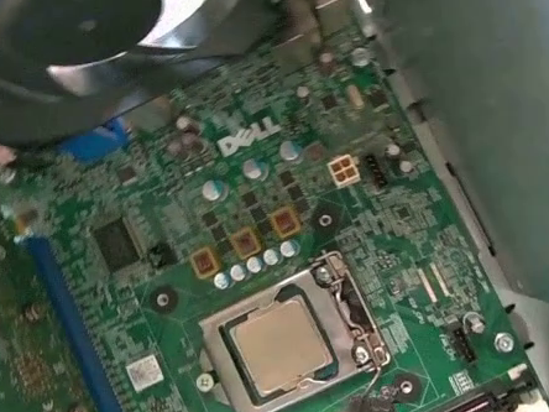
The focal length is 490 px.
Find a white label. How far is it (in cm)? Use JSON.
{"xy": [261, 130], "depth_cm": 20.7}
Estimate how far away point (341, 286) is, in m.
0.199
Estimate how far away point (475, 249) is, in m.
0.203
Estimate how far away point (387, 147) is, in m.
0.194
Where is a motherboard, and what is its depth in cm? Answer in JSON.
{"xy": [173, 304], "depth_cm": 20.3}
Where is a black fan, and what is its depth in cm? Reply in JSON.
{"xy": [77, 35], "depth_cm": 11.2}
